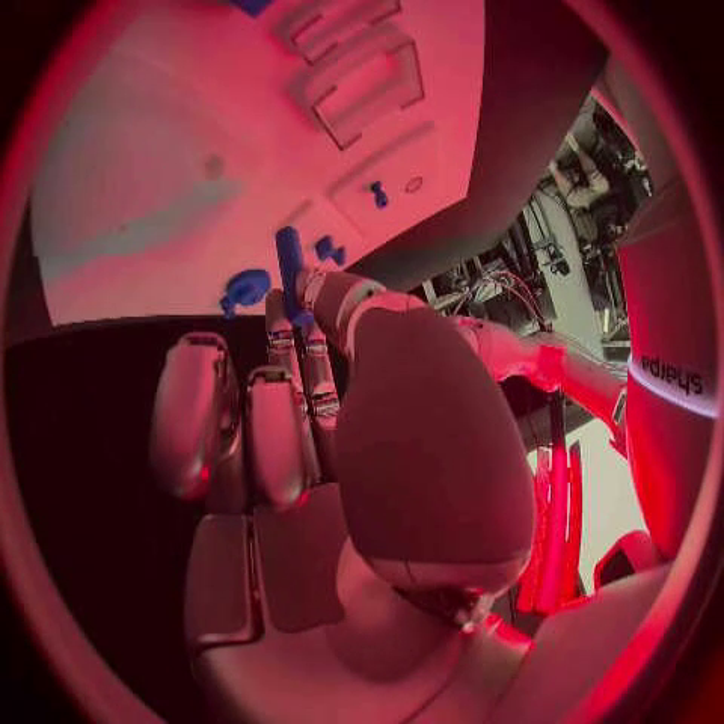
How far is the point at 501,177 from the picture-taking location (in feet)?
0.71

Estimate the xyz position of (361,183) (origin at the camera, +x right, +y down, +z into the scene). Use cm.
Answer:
(0.3, -13.7, 16.7)

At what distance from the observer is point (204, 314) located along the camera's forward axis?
242mm

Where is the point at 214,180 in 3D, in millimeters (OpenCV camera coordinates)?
(-102, -103, 101)

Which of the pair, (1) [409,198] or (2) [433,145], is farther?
(1) [409,198]

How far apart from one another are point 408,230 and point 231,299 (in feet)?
0.91

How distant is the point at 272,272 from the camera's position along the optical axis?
0.25 m

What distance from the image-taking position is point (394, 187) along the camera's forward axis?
18.6cm

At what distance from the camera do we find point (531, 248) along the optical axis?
0.46 metres

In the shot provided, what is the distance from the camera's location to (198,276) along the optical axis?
0.18 m

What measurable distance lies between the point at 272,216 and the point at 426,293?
4.807ft

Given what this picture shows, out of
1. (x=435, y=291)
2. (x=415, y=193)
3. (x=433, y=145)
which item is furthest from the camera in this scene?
(x=435, y=291)

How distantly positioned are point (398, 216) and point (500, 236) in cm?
46.7

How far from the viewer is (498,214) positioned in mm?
343

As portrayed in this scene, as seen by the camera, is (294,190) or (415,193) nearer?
(294,190)

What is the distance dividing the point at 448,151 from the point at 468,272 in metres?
1.56

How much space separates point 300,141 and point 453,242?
419mm

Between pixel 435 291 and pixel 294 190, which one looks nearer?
pixel 294 190

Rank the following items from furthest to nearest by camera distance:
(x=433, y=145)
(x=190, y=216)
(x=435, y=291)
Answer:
(x=435, y=291) > (x=433, y=145) > (x=190, y=216)

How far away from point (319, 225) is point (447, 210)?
21.4cm

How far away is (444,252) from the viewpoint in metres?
0.46

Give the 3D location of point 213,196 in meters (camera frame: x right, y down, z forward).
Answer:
(-0.110, -0.100, 0.112)

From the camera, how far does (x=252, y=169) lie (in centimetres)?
11.2
